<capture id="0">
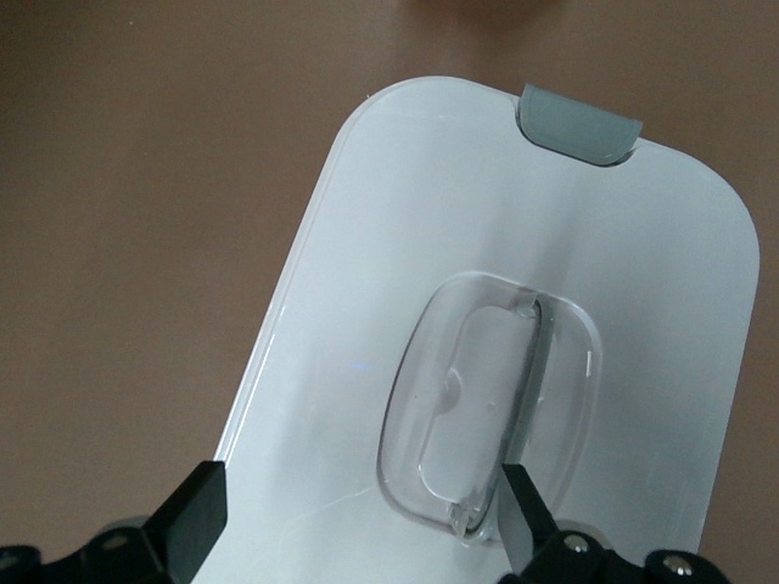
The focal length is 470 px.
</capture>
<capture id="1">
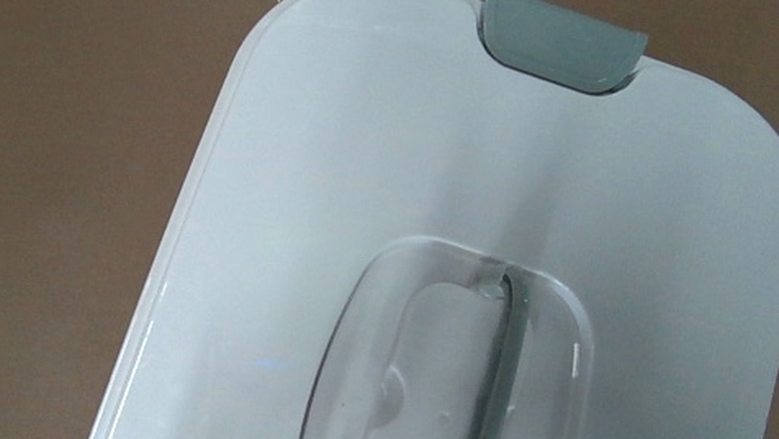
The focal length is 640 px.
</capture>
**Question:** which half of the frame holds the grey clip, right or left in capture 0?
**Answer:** right

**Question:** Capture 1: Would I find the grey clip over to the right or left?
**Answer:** right

